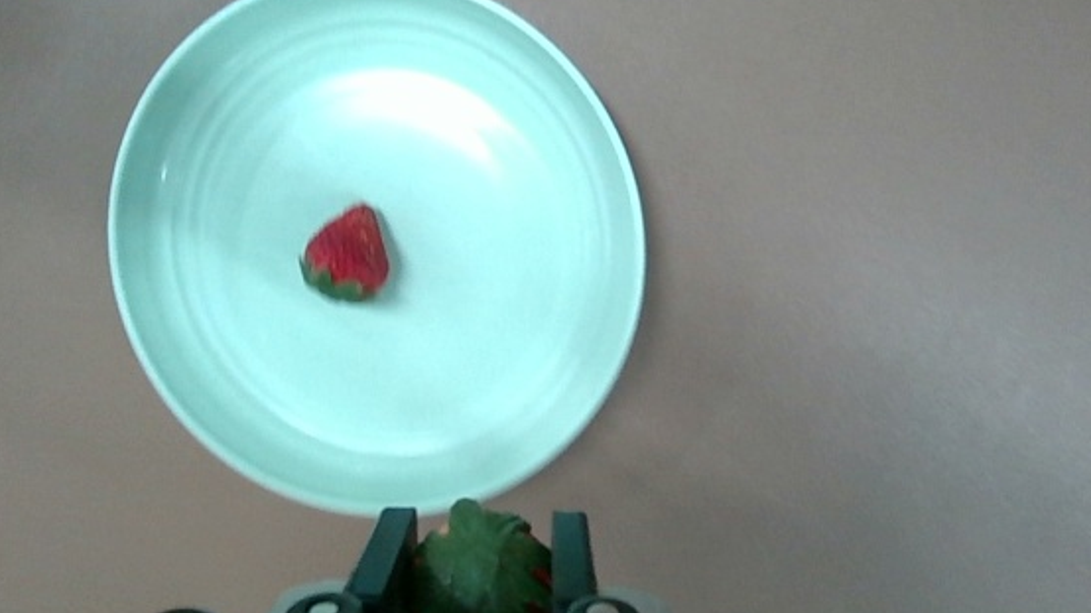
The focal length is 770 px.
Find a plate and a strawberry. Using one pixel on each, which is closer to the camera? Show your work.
Plate: at (386, 87), depth ≈ 28.4 cm
Strawberry: at (481, 570), depth ≈ 13.7 cm
Comparison: 13.7 < 28.4
Closer: strawberry
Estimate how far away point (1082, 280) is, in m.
0.279
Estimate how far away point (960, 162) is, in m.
0.276
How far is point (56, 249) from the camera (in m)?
0.312
